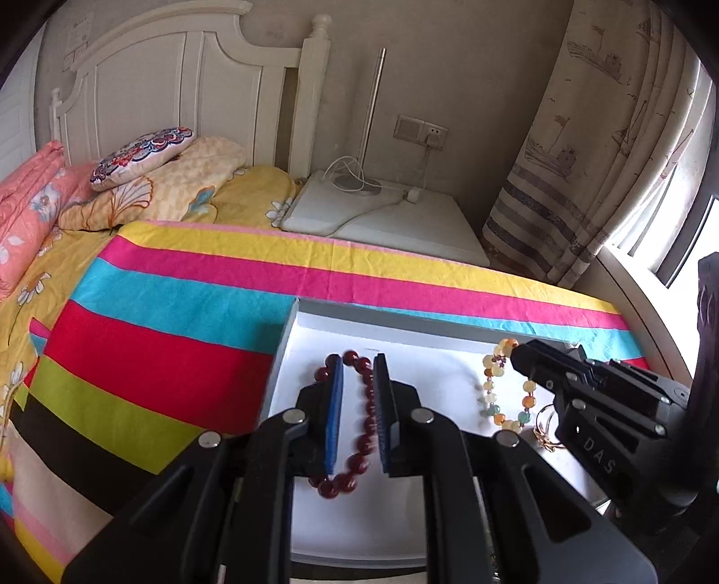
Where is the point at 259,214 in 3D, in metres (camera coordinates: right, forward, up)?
(-0.245, 0.638, 0.200)

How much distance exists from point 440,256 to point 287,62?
747 millimetres

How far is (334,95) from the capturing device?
2.366 feet

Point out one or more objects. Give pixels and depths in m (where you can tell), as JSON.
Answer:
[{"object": "curtain", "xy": [584, 157]}, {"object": "dark red bead bracelet", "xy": [370, 430]}, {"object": "white tray", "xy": [427, 373], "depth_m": 0.209}, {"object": "white nightstand", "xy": [404, 215], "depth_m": 0.726}]

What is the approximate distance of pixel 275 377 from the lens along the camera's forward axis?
0.16m

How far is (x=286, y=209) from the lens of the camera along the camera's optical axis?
0.69m

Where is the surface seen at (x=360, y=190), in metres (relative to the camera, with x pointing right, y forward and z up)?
(0.006, 0.787, 0.312)

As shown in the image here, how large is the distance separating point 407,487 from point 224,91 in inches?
41.77

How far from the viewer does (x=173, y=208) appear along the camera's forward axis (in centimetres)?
53.3

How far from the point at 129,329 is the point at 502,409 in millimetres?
324

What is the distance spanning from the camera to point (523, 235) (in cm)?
64.8

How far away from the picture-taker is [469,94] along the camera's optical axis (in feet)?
2.24

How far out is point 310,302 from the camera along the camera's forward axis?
8.06 inches

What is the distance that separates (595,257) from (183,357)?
0.75 metres

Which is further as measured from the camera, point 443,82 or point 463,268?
point 443,82

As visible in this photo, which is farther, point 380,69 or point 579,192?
point 380,69

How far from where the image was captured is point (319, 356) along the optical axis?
0.20 metres

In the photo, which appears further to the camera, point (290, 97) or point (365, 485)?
point (290, 97)
